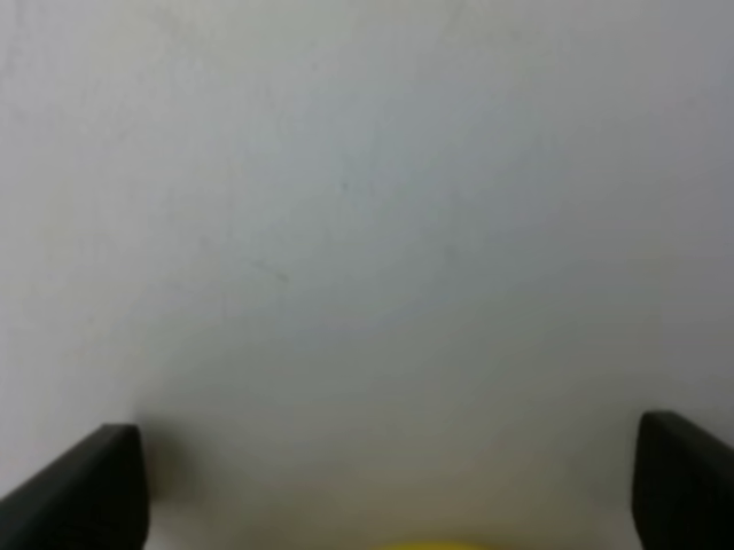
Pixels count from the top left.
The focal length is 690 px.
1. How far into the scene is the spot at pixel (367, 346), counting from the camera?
12.2cm
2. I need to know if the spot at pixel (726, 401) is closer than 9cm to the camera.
No
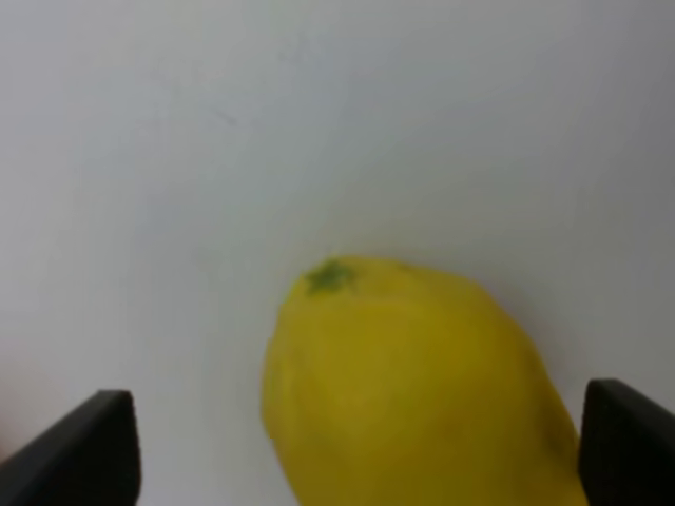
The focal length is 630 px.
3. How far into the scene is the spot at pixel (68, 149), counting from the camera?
15.6cm
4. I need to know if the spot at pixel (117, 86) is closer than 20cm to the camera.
Yes
